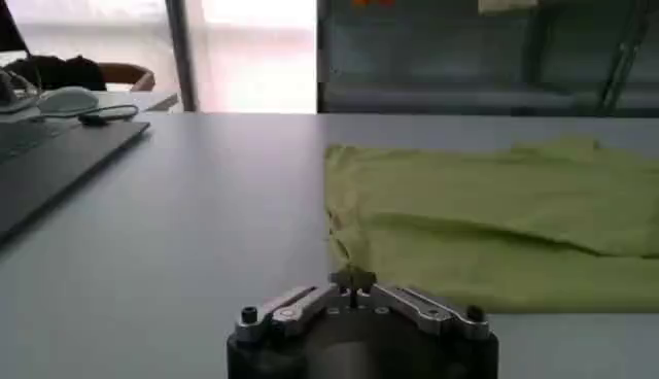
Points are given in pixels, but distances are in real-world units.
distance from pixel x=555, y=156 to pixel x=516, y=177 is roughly twelve centimetres
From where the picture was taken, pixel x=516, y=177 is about forty-one centimetres away.
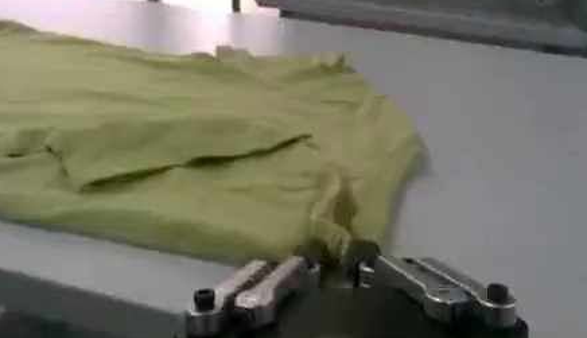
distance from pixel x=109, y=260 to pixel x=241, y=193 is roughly eight centimetres
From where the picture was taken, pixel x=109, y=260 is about twenty-three centimetres away.
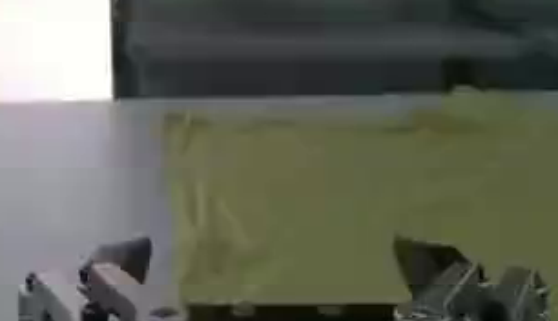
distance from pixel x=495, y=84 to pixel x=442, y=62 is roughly seventeen centimetres
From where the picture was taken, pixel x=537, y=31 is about one hundred thirty-nine centimetres away.
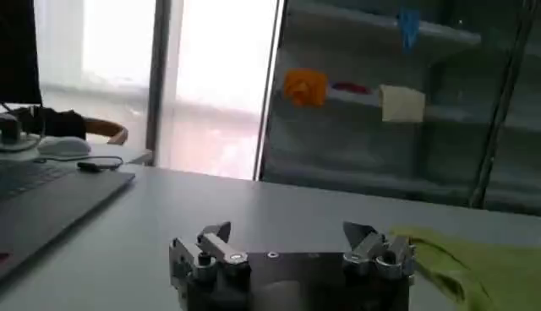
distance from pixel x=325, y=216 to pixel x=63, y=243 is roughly thirty-nine centimetres
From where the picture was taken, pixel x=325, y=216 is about fifty-one centimetres away.
